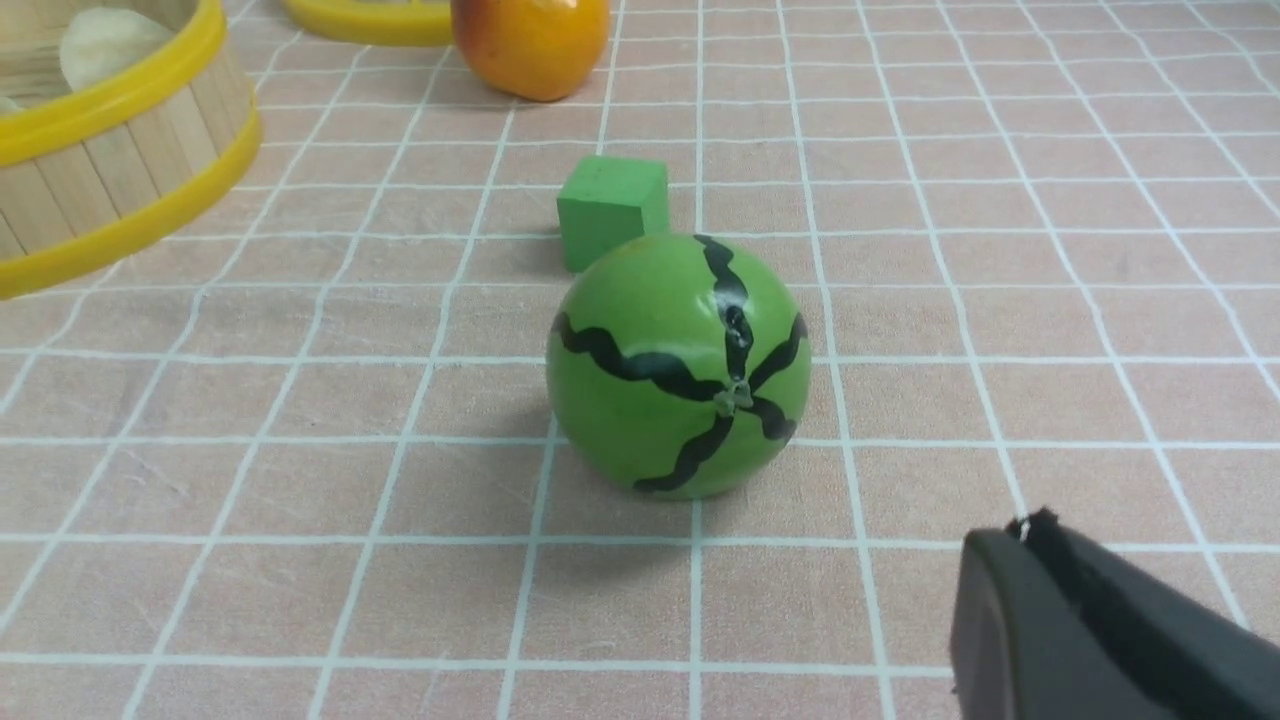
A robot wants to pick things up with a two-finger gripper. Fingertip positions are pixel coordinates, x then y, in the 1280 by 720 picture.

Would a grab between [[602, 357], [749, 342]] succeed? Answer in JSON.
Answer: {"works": false, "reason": "too_narrow"}

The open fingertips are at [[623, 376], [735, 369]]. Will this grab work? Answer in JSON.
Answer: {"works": false, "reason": "too_narrow"}

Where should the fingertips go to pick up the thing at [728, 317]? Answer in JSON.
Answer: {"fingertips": [[528, 381], [831, 364]]}

